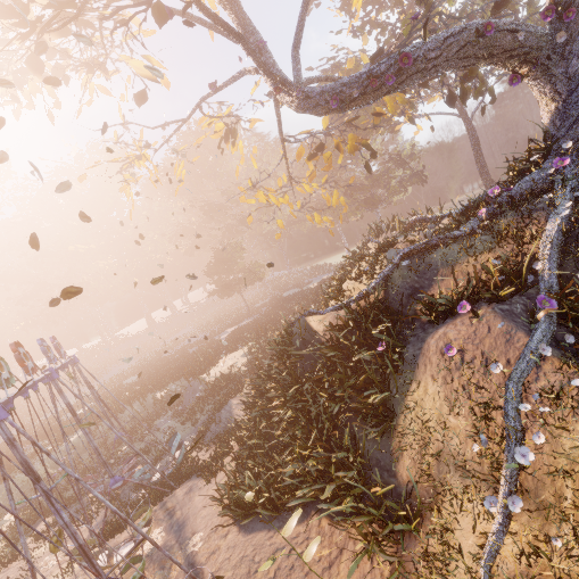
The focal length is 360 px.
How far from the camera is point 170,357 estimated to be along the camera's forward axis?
139 feet

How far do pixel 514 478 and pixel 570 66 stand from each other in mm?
10975

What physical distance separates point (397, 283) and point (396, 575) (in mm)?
7404

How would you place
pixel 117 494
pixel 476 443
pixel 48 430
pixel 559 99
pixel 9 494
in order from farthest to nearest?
pixel 48 430 → pixel 117 494 → pixel 559 99 → pixel 9 494 → pixel 476 443

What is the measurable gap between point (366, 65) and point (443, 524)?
461 inches

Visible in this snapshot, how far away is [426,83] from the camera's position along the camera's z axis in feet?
54.3

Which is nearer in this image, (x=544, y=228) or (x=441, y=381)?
(x=441, y=381)

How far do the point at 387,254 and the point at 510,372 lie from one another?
659 centimetres

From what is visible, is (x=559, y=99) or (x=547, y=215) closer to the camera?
(x=547, y=215)

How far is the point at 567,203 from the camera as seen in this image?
8.87 metres

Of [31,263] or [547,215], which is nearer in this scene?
[547,215]

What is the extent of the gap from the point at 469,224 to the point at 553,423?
711 cm

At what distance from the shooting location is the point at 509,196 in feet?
33.8

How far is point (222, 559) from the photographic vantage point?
30.6 feet

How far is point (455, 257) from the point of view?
10.2 metres

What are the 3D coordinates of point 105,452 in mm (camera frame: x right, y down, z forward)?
(-10742, 9631, 21839)

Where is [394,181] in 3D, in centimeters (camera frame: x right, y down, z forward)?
(1399, -1415, 4793)

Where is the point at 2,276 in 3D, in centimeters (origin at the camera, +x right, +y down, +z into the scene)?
(-4221, -162, 5754)

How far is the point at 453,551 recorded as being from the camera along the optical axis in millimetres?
5064

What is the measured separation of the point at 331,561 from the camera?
7844 millimetres

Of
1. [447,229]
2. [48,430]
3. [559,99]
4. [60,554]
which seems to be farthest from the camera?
[48,430]

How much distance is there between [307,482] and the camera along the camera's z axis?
32.3ft

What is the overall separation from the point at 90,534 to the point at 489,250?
15.9 meters
